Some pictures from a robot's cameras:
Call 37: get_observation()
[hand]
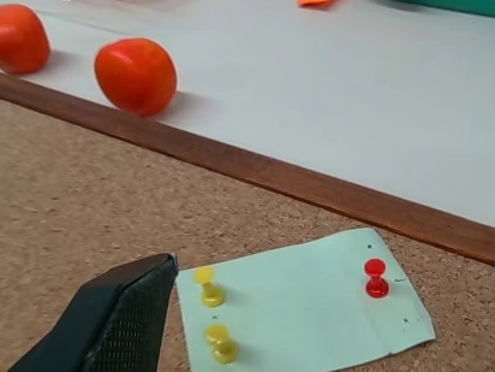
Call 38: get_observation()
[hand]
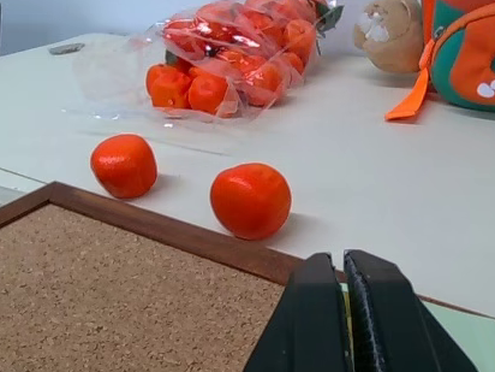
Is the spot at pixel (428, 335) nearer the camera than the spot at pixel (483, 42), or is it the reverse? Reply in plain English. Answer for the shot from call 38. The spot at pixel (428, 335).
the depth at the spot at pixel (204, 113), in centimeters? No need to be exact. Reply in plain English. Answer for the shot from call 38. About 39 centimetres.
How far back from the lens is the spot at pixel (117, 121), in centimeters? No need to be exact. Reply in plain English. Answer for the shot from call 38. 43 centimetres from the camera.
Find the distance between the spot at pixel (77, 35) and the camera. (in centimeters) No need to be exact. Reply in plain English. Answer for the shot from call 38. Maybe 84 centimetres.
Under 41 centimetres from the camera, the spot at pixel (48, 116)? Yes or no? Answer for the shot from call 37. yes
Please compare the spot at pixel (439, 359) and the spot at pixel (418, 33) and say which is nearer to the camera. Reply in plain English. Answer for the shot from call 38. The spot at pixel (439, 359), I think.
